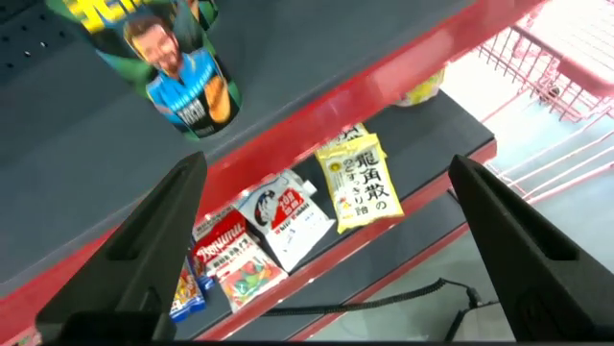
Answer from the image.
Determine the distance from the yellow bag at 361,187 to the can at 146,35.
=> 503 mm
I'd like to know the width of the yellow bag at 361,187.
=> 124 mm
